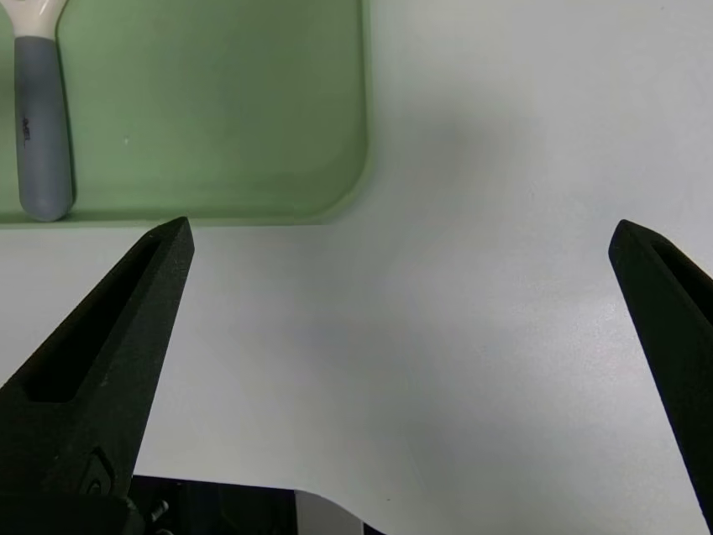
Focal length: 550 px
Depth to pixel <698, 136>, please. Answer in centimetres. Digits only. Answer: 21.5
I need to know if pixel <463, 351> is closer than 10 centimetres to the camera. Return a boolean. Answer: False
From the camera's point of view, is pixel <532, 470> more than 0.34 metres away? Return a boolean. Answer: False
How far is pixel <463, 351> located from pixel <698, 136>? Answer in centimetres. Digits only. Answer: 13.1
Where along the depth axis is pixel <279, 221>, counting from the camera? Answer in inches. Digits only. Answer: 10.0
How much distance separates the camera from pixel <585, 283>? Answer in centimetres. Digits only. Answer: 23.5
